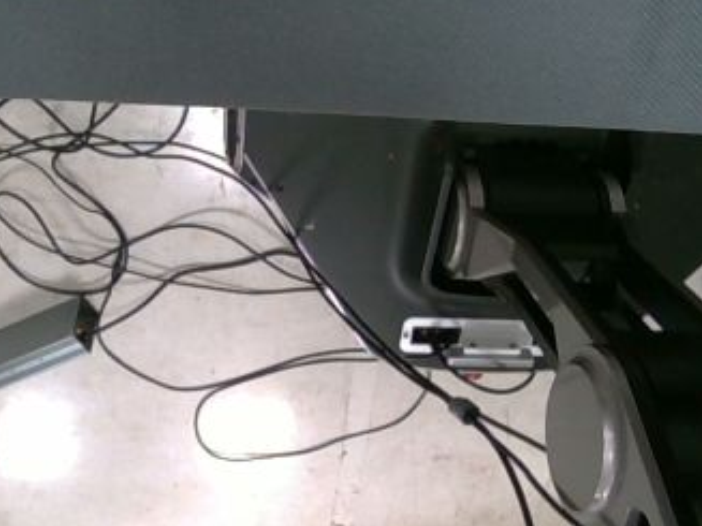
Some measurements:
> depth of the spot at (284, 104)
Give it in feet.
0.6 ft
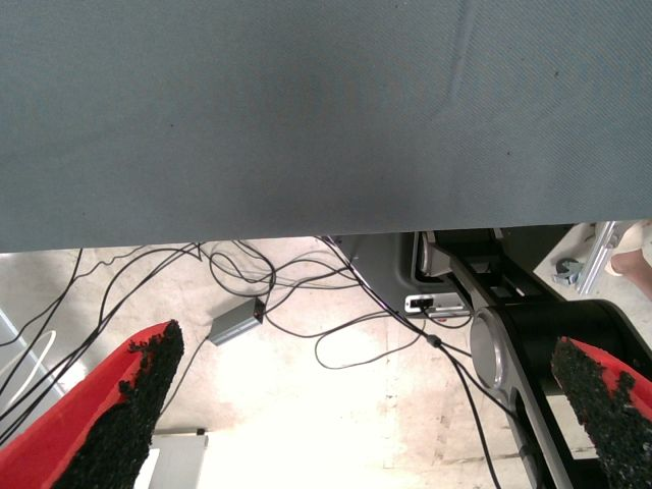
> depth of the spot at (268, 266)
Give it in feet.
4.4 ft
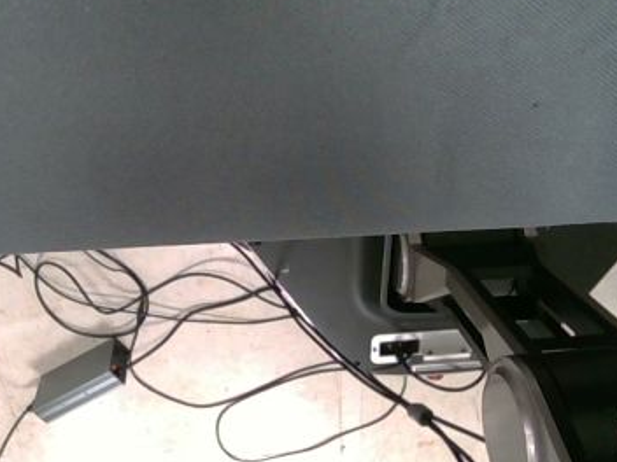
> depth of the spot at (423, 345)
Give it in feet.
3.4 ft
